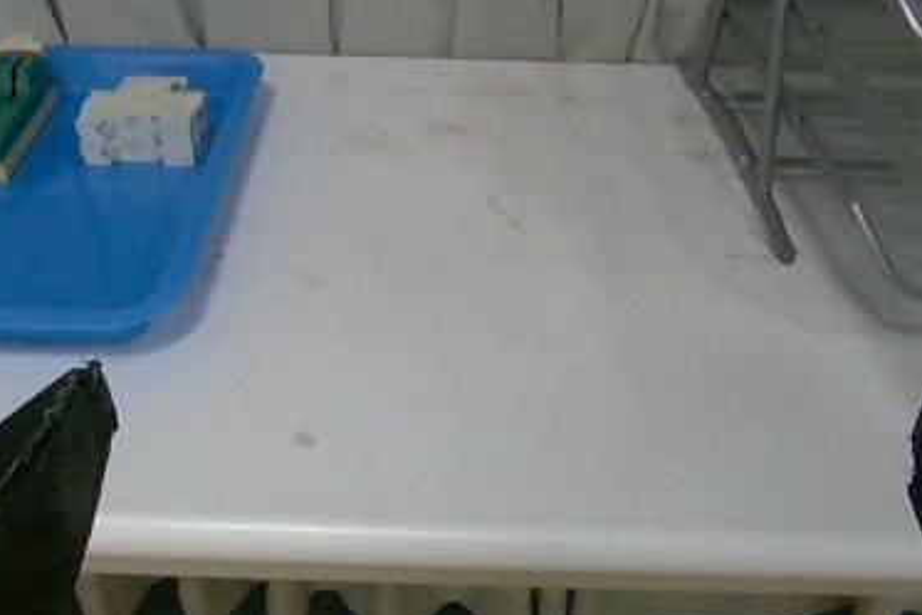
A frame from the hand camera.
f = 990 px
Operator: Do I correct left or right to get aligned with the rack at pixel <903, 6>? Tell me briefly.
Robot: Hmm, right.
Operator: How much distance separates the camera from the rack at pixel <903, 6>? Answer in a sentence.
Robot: It's about 17.6 inches away.
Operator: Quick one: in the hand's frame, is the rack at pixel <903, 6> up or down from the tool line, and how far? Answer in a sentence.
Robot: It's 3.5 inches down in the gripper's frame.
